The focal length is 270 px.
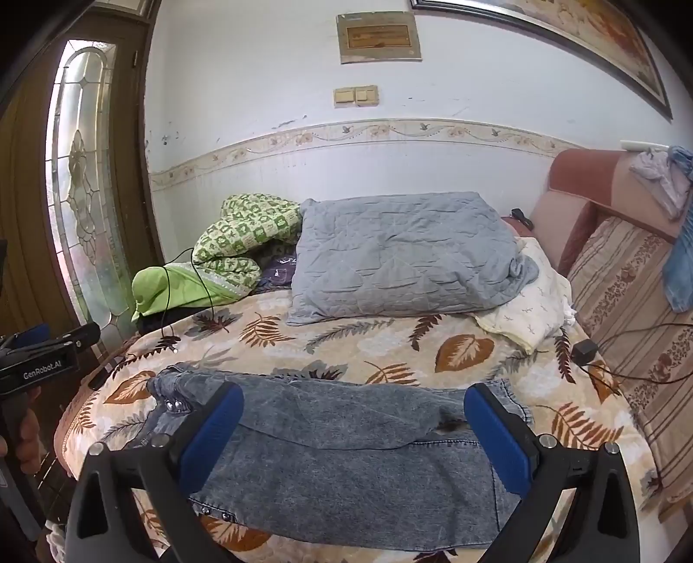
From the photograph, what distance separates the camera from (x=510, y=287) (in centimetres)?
56.7

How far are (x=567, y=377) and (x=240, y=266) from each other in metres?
0.917

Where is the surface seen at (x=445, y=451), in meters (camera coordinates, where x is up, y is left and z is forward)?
(-0.197, -0.126, 0.303)

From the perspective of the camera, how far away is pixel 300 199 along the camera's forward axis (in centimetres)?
103.2

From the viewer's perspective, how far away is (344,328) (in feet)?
2.141

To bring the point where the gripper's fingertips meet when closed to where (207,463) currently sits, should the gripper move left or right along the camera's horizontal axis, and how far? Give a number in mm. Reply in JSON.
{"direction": "left", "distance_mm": 52}

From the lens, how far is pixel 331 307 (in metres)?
0.672

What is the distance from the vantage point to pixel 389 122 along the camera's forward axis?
2.791 ft

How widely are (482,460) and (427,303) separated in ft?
1.356

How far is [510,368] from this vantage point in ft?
1.448

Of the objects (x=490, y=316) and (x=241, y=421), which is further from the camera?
(x=490, y=316)

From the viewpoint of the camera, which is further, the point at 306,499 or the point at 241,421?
the point at 241,421

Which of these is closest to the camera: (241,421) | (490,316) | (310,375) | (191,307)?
(241,421)

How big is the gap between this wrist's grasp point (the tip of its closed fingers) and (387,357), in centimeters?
43.0

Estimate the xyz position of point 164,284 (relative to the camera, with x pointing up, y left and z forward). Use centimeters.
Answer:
(6.1, 56.1, 65.3)

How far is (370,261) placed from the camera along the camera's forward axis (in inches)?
26.00

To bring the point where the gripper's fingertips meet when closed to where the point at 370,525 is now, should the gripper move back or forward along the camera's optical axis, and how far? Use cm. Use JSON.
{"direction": "forward", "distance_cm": 10.1}

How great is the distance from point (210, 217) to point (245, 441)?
3.645 ft

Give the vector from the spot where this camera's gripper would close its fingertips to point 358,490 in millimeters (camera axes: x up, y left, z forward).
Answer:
(-194, -7, 142)

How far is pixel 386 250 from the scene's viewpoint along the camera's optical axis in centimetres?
66.9

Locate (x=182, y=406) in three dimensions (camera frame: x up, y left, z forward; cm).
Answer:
(-17.5, 29.1, 36.9)

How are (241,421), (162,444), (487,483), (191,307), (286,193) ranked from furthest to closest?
(286,193) → (191,307) → (241,421) → (487,483) → (162,444)

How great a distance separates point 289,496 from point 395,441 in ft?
0.541

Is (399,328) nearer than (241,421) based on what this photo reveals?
No

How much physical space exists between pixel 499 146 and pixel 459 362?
0.914 metres

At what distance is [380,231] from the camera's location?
2.307ft

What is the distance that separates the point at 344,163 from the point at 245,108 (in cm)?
52.9
